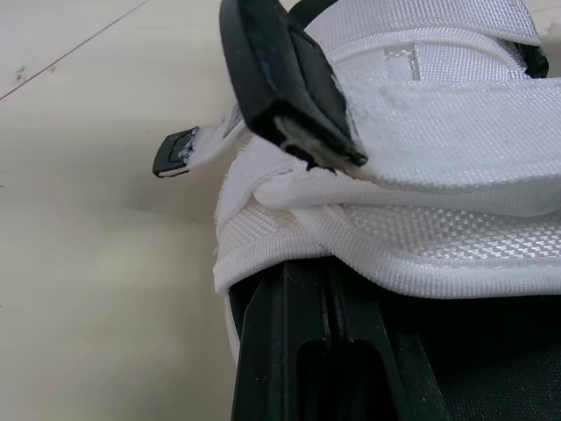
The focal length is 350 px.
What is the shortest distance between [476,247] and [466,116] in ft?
0.09

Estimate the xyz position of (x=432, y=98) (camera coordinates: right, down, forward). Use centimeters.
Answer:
(3.3, -2.4, 7.4)

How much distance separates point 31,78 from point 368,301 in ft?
0.73

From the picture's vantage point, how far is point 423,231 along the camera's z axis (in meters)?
0.07

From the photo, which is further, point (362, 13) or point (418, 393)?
point (362, 13)

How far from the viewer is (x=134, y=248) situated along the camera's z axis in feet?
0.41

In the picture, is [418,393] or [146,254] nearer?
[418,393]

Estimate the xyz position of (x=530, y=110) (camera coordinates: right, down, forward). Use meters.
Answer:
(0.053, -0.021, 0.072)

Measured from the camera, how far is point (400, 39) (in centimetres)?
8.9

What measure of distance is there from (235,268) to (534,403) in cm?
7.5

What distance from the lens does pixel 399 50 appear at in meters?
0.09

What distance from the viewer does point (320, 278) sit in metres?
0.07

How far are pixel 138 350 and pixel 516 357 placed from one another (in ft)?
0.33

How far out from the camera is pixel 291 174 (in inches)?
3.00

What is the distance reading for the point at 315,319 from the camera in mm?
61

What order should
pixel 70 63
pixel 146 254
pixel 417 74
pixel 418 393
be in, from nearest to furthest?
pixel 418 393 < pixel 417 74 < pixel 146 254 < pixel 70 63

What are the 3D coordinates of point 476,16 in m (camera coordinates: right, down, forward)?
(0.052, -0.052, 0.090)

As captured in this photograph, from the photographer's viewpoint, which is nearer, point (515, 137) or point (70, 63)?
point (515, 137)

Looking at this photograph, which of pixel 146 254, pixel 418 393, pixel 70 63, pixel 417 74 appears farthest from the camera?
pixel 70 63

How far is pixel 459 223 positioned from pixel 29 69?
0.763 ft

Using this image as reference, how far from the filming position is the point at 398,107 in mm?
71

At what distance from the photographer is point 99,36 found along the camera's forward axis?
0.736ft

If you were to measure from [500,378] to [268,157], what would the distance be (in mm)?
69
